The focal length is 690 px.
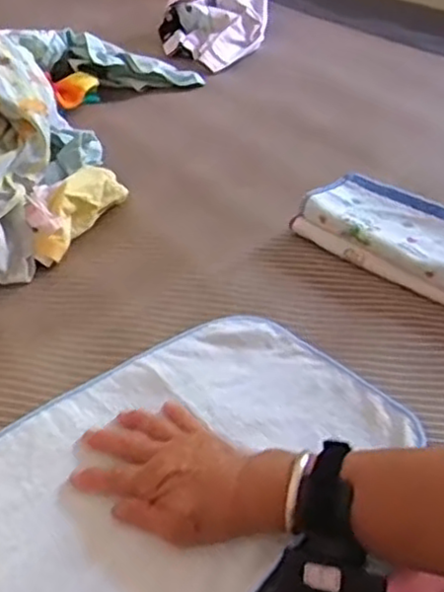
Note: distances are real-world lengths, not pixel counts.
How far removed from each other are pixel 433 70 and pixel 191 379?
28.55 inches

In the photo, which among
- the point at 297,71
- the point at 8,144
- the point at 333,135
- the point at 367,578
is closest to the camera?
the point at 367,578

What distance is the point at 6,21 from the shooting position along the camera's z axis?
156.9 centimetres

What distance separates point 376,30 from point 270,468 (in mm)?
941

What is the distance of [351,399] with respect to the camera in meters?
0.64

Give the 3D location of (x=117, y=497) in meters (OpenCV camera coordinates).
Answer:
(-0.084, 0.159, 0.565)

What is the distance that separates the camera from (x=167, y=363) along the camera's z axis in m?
0.68

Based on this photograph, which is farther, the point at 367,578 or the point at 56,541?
the point at 56,541

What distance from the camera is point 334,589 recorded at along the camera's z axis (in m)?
0.50

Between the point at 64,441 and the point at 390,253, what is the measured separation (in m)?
0.38

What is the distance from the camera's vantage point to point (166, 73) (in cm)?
112.2

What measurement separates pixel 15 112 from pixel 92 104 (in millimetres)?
319

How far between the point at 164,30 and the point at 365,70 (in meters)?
0.41

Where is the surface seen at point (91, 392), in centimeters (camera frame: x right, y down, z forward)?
(-12.4, 9.0, 65.5)

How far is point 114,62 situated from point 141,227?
402 mm

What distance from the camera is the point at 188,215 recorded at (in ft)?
2.75

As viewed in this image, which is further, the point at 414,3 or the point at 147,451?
the point at 414,3

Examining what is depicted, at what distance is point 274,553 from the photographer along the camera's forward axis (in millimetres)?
514

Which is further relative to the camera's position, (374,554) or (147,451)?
(147,451)

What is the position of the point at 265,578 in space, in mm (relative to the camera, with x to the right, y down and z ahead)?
(29, 192, 503)

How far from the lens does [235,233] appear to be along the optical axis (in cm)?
82.5

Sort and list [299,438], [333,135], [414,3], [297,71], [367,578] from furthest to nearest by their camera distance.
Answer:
[414,3] → [297,71] → [333,135] → [299,438] → [367,578]

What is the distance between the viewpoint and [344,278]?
764 mm
